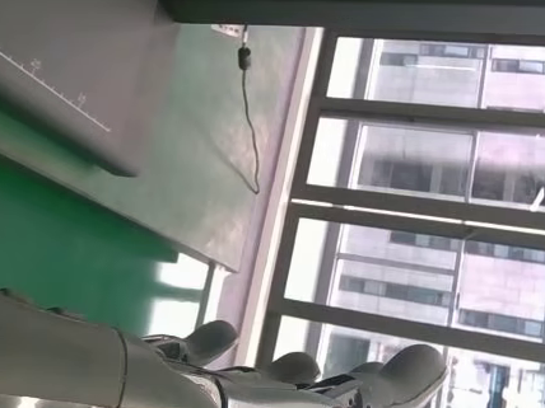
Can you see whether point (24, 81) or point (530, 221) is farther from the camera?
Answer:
point (530, 221)
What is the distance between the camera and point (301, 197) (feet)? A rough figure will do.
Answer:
about 10 ft
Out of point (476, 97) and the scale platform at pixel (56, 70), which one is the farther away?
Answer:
point (476, 97)
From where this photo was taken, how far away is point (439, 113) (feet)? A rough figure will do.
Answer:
about 10 ft
